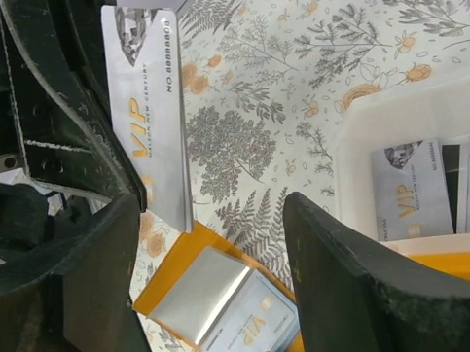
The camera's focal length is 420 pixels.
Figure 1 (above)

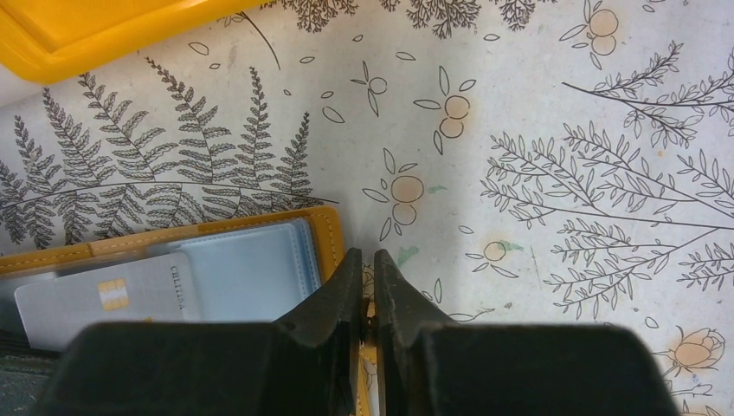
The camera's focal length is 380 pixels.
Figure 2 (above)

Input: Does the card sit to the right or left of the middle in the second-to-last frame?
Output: right
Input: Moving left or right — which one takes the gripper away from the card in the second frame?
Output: right
